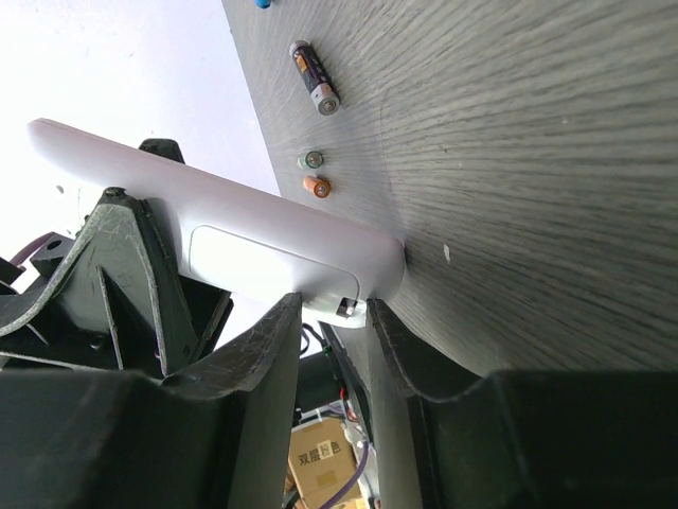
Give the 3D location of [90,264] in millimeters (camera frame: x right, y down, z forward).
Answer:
(-89, 4, 147)

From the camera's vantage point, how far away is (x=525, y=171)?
73mm

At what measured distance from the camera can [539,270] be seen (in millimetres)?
78

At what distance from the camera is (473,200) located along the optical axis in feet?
0.309

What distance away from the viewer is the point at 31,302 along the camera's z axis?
0.566ft

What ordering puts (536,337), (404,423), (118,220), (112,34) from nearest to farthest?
(404,423) → (536,337) → (118,220) → (112,34)

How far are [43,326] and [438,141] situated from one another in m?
0.170

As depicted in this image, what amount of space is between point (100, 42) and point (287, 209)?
2.158ft

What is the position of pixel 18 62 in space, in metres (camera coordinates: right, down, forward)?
(-0.471, -0.281, 0.601)

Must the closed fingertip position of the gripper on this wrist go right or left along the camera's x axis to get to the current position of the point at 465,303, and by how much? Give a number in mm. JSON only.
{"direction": "right", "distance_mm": 38}

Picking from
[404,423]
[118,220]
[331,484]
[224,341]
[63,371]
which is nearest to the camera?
[63,371]

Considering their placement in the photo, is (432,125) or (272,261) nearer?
(432,125)

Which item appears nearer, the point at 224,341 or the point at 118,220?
the point at 118,220

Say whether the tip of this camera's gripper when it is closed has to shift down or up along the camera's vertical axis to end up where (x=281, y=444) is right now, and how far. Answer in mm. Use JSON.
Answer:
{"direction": "down", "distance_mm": 27}

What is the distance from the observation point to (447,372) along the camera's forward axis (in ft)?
0.263

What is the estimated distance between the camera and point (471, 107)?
8.3 cm

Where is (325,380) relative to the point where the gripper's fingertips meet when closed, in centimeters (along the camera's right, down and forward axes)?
(-1.4, 12.6, 32.4)

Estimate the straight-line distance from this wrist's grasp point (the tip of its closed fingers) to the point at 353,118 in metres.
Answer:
0.073

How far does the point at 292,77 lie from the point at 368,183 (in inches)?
5.10

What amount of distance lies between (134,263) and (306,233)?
0.200 ft

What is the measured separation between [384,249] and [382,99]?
4.9 centimetres

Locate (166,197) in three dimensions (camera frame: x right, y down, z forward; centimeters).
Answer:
(-5.7, -1.9, 13.6)

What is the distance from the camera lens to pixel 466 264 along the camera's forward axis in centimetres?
10.7

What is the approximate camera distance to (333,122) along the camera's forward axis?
198mm

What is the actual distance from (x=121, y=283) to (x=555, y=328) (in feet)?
0.465

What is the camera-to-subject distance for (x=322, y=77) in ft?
0.571

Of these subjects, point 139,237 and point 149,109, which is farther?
point 149,109
